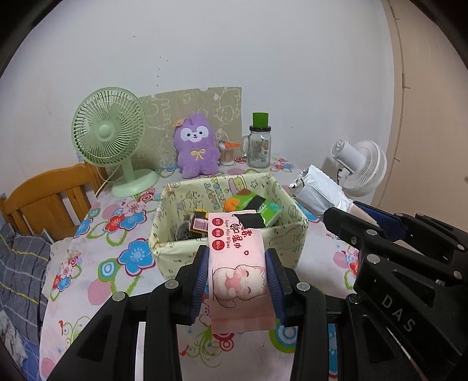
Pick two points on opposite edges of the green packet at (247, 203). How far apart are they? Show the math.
Actual size ≈ 7.7 cm
Endpoints: (229, 197), (279, 216)
Size in the image = sqrt((279 - 229)^2 + (216 - 197)^2) = 53 px
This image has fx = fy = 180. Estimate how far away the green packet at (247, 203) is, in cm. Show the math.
Distance from the camera = focal length * actual size / size in the image = 180 * 7.7 / 53 = 26.2 cm
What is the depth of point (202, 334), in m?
0.18
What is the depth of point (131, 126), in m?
0.36
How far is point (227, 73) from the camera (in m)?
0.52
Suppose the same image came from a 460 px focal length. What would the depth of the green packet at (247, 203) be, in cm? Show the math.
Distance from the camera = focal length * actual size / size in the image = 460 * 7.7 / 53 = 66.8 cm
